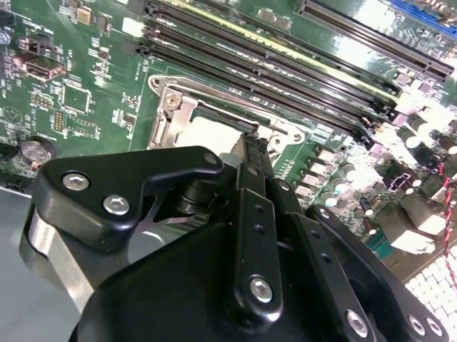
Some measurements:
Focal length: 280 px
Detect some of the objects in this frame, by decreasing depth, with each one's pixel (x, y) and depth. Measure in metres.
green motherboard: [78, 78]; 0.168 m
red twisted wire: [447, 180]; 0.165 m

